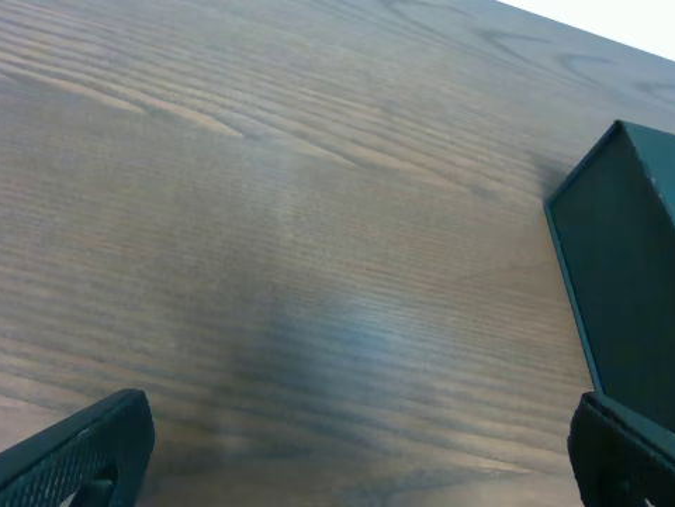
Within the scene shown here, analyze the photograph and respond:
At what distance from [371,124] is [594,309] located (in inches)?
7.67

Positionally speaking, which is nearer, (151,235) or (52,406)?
(52,406)

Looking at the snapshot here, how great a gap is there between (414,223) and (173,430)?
178mm

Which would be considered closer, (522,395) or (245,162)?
(522,395)

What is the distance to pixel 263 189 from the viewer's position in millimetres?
276

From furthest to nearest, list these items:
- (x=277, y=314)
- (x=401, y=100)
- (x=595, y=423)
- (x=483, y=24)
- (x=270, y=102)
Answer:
(x=483, y=24) > (x=401, y=100) > (x=270, y=102) > (x=277, y=314) > (x=595, y=423)

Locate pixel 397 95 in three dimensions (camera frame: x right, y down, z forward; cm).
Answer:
(4.9, -12.8, 36.8)

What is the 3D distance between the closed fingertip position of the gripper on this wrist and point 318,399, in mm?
121

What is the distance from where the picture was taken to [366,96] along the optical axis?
35.6 centimetres

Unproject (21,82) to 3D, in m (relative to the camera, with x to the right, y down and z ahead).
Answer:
(-0.188, -0.102, 0.279)

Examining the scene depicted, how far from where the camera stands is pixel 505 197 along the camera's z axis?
326 millimetres

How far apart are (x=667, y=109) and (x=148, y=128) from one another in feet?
1.73

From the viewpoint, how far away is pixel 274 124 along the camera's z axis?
0.31 meters

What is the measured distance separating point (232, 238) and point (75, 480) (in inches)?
7.17

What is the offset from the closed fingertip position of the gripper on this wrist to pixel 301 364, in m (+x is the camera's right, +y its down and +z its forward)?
(-0.020, 0.019, 0.123)

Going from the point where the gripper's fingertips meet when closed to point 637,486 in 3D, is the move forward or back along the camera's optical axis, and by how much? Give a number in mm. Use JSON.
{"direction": "back", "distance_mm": 23}

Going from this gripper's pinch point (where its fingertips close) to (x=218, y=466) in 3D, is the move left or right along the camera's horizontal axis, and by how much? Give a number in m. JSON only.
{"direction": "left", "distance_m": 0.051}

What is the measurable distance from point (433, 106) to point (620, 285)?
0.20 metres

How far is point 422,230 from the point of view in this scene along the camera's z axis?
28.8cm

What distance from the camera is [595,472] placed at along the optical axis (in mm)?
84

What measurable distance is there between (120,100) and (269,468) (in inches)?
9.26

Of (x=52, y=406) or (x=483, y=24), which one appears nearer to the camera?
(x=52, y=406)

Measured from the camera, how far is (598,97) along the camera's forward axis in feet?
1.50

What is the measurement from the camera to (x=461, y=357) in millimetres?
241

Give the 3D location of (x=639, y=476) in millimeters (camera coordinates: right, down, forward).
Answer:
(49, 36, 71)

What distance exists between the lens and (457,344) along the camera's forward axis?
0.24 m

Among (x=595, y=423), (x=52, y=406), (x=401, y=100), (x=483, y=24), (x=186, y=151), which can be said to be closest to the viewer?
(x=595, y=423)
